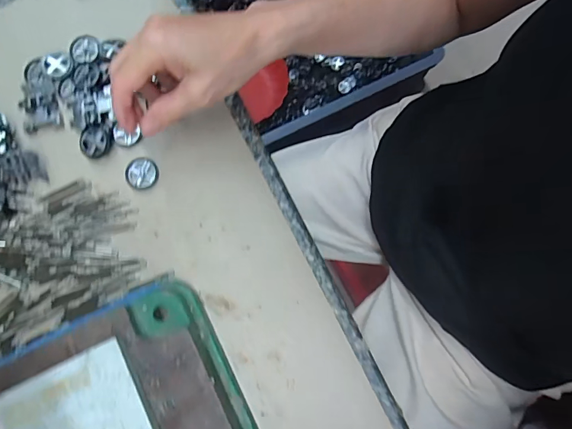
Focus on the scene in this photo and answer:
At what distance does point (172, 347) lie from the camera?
0.285 metres

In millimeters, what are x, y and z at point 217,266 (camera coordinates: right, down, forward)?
(-56, 43, 332)

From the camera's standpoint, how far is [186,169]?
1.143ft

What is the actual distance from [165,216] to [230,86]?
0.401 ft

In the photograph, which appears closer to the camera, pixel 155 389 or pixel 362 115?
pixel 155 389

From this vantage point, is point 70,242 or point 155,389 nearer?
point 155,389

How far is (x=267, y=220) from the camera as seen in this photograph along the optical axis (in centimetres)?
34.4

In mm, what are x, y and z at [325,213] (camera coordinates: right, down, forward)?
(51, -2, 534)

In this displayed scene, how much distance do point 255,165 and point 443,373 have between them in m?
0.309

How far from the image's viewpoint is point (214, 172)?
0.349m

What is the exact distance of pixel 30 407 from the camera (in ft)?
0.870

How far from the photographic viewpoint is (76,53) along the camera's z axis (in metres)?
0.370

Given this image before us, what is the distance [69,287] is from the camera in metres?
0.331

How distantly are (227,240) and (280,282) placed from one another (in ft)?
0.182

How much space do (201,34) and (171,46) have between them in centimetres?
2.3

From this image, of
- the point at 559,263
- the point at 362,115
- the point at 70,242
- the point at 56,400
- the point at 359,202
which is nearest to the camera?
the point at 56,400

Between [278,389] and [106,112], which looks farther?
[106,112]

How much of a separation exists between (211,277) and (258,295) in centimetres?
4.1

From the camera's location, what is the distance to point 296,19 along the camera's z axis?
0.964ft

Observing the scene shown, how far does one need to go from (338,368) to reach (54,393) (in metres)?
0.203

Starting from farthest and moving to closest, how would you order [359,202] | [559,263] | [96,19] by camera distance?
[359,202] > [96,19] > [559,263]

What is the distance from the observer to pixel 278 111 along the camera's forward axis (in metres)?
0.814

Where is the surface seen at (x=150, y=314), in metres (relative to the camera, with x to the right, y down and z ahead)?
(-0.102, 0.075, 0.303)
